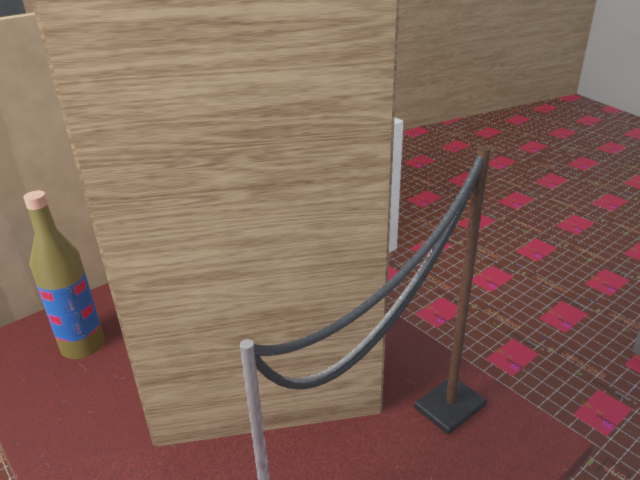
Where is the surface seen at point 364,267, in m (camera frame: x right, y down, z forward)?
(0.057, 0.035, 0.739)

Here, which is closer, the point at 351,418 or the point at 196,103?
the point at 196,103

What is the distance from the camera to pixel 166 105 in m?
0.591

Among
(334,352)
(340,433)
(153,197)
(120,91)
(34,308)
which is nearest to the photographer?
(120,91)

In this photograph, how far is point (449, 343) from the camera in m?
1.957

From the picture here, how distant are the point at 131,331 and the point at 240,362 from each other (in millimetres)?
151

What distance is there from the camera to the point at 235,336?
0.764 meters

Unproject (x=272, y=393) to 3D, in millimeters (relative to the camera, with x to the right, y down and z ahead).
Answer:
(-68, 219, 830)

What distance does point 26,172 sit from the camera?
1.026m

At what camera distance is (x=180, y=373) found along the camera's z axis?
0.782 meters

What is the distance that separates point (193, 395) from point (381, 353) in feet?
0.883

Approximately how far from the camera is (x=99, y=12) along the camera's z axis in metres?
0.536

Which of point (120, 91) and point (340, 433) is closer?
point (120, 91)

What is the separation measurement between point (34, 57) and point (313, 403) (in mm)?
722

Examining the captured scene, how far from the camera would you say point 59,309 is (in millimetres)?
951

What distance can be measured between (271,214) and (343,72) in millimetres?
181

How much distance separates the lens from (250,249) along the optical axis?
69.7cm
